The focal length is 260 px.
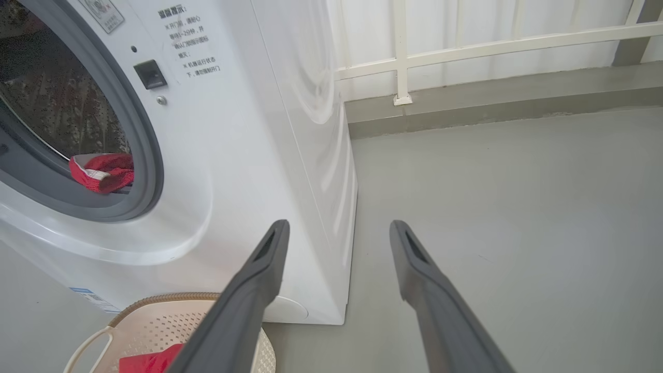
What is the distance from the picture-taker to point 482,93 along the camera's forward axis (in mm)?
886

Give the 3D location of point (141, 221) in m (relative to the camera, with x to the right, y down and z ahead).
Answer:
(-0.257, 0.050, 0.339)

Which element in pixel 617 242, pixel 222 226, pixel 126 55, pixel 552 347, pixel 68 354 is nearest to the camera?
pixel 126 55

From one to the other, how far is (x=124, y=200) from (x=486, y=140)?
873 mm

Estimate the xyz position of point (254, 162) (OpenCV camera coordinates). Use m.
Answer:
(-0.069, -0.020, 0.231)

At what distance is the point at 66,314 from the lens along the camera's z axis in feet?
2.010

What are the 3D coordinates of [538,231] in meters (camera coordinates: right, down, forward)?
(0.417, 0.095, 0.502)

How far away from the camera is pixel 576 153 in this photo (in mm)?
640

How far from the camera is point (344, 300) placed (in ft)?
1.451

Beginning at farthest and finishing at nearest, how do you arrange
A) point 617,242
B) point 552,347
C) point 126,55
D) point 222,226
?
point 617,242 > point 552,347 > point 222,226 > point 126,55

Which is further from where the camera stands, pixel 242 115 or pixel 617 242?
pixel 617 242

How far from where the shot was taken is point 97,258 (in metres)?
0.390

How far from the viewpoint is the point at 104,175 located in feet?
1.198

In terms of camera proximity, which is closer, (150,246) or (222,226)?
(222,226)

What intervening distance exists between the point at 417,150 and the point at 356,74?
34.6 centimetres

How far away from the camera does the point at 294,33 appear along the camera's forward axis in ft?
0.937

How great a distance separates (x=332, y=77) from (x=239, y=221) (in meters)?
0.338

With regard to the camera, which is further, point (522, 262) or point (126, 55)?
point (522, 262)

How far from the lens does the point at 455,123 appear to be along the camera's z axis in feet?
2.825

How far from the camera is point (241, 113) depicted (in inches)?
7.95

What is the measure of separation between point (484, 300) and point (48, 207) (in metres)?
0.691

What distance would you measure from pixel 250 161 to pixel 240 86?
0.220ft

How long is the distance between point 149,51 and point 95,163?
0.303 metres
